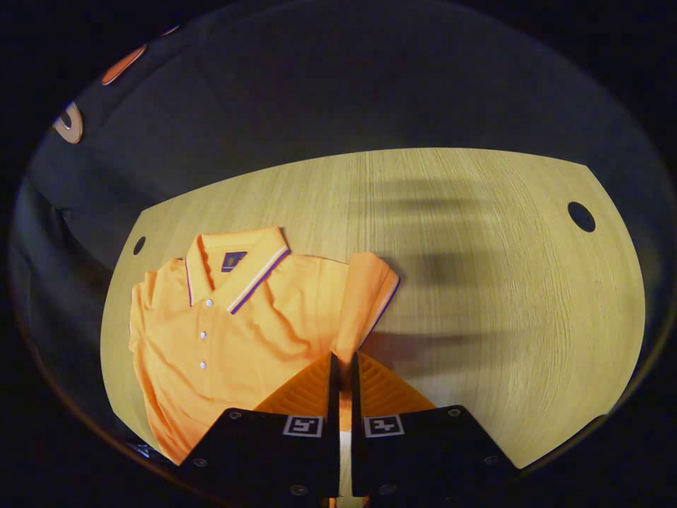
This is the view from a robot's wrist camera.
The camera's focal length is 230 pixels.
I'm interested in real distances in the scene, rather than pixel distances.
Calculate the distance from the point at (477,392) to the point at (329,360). 129 mm.
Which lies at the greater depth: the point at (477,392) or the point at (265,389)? The point at (265,389).
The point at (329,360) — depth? 123 mm.
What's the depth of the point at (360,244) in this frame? 230 mm.
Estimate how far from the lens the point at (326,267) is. 226 mm.
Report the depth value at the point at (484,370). 133 mm.
